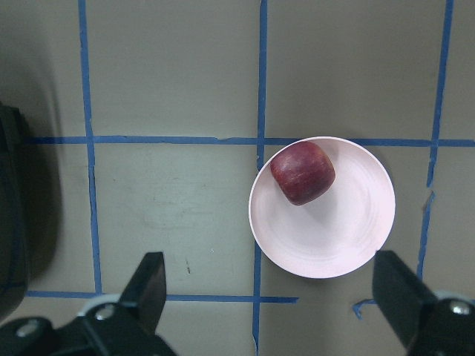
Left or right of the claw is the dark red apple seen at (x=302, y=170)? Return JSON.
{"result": "right"}

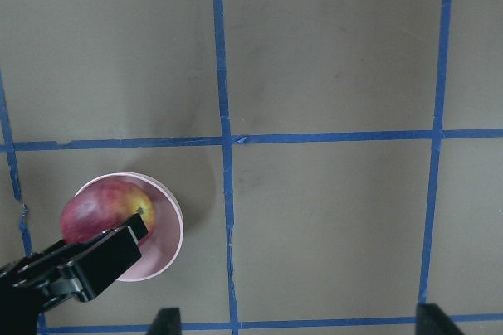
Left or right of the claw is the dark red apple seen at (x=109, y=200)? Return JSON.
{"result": "left"}

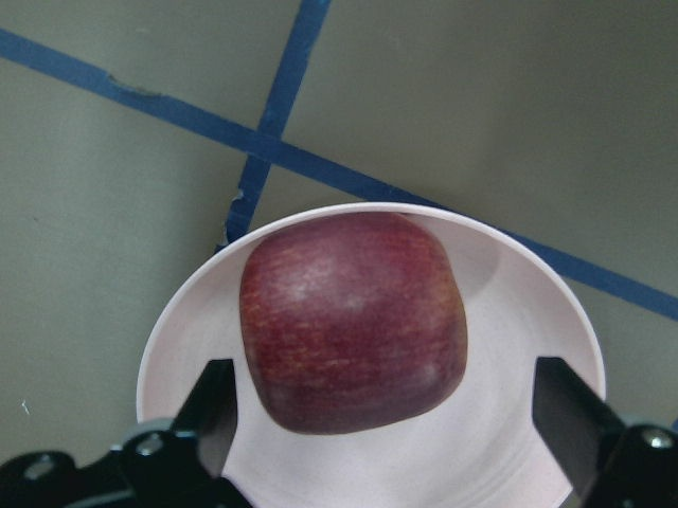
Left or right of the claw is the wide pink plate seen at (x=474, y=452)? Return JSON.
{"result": "right"}

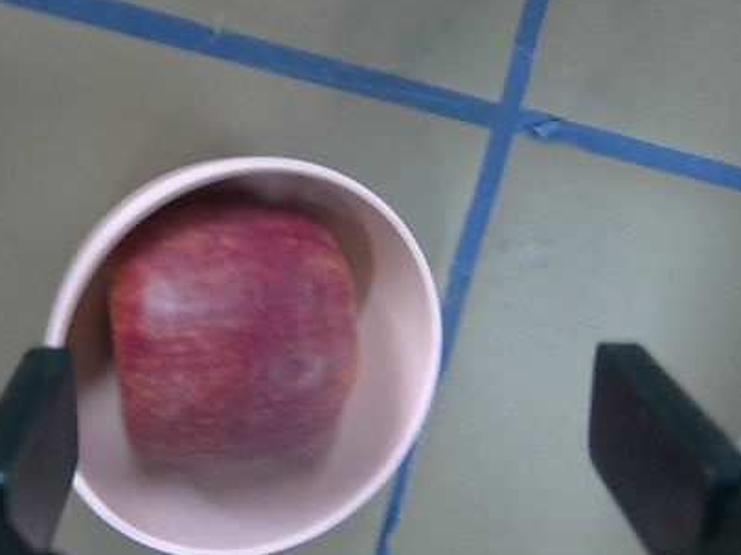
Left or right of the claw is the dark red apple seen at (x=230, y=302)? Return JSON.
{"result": "left"}

